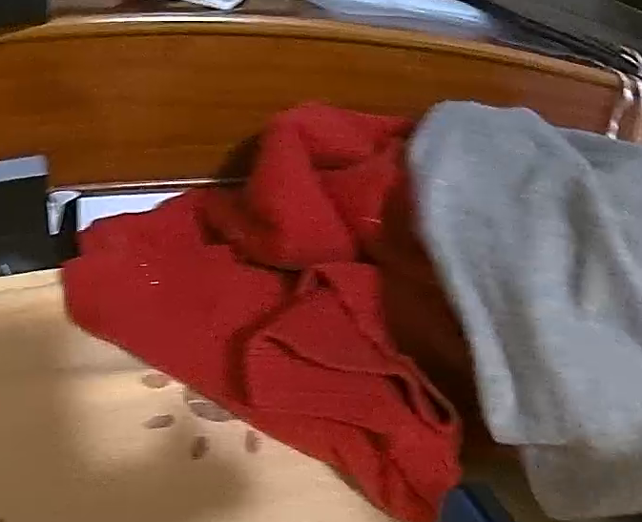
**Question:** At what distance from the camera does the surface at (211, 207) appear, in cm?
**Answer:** 34.7 cm

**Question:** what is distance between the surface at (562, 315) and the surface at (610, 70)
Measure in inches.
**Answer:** 13.2 in

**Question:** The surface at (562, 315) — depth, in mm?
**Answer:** 218 mm

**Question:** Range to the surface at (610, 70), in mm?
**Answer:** 446 mm

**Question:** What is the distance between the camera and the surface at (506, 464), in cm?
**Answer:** 26.5 cm

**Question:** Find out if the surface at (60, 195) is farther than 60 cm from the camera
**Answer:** nope

